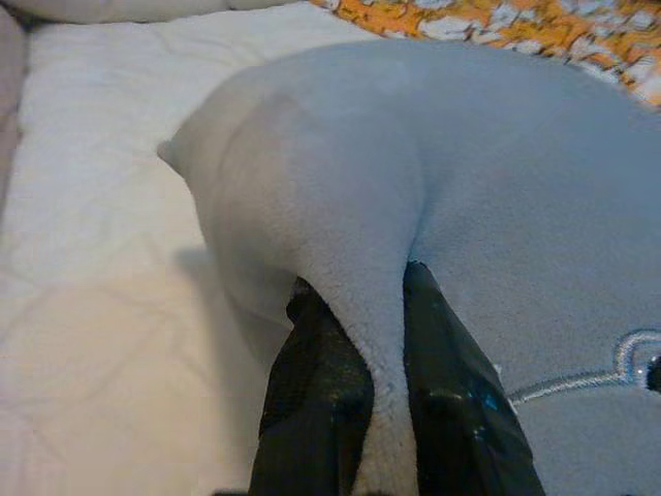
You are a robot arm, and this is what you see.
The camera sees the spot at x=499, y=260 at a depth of 10.3 centimetres.
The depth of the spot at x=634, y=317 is 9.4 centimetres.
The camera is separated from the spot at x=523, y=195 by 11.1 centimetres.
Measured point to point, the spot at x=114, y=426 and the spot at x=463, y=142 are 28.9 centimetres apart.
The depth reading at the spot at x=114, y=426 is 28.4 centimetres.
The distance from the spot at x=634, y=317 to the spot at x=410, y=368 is 6.4 centimetres.
